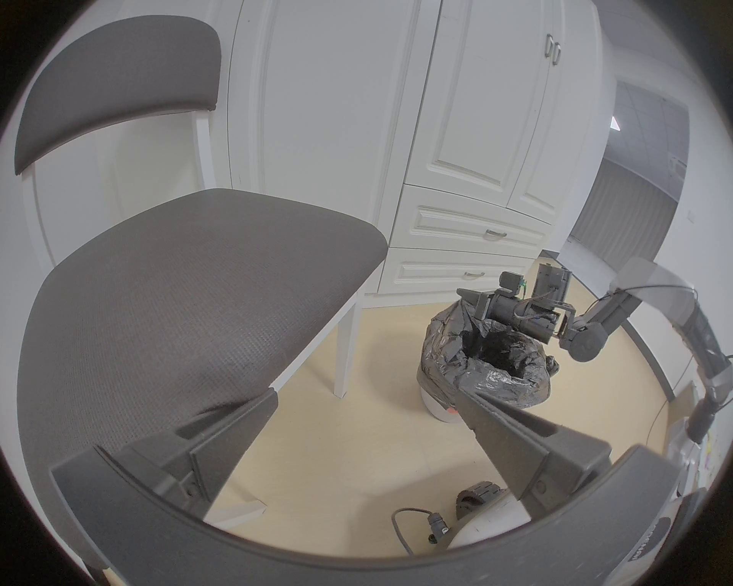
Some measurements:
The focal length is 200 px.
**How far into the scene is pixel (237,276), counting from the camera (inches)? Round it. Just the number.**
5

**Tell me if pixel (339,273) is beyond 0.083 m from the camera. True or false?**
True

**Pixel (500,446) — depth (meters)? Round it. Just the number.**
0.05

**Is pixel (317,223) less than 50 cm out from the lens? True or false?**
True

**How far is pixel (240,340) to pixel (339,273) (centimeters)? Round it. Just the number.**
8

